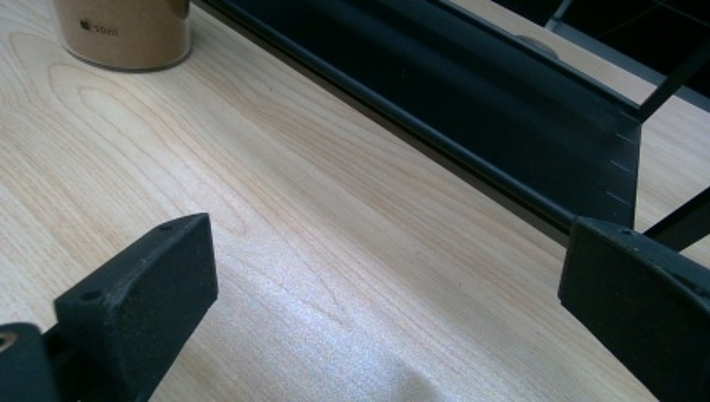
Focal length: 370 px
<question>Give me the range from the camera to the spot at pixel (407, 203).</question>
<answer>About 14.2 centimetres</answer>
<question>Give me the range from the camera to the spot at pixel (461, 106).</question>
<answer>About 18.6 centimetres</answer>
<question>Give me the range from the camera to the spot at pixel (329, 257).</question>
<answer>About 11.6 centimetres</answer>
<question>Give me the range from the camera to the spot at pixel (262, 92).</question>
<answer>About 16.3 centimetres</answer>
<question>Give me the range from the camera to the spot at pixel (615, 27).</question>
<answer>About 108.3 centimetres</answer>
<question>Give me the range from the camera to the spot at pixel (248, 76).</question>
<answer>About 16.9 centimetres</answer>
